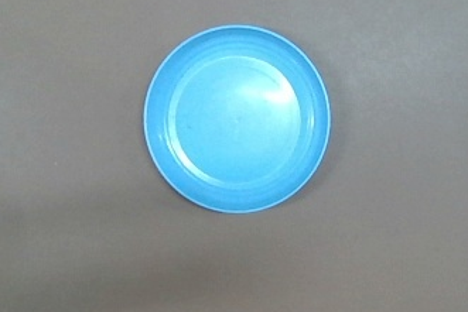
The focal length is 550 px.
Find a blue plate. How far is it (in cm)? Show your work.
Position in the image: (238, 109)
Endpoints: (144, 119), (330, 119)
Size in pixels = 330 - 144 = 186 px
Actual size ≈ 19.6 cm
Distance from the camera = focal length × actual size / size in pixels = 550 × 19.6 / 186 = 58.0 cm
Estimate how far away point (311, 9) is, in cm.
58.0
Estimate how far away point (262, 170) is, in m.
0.60
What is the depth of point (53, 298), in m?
0.64
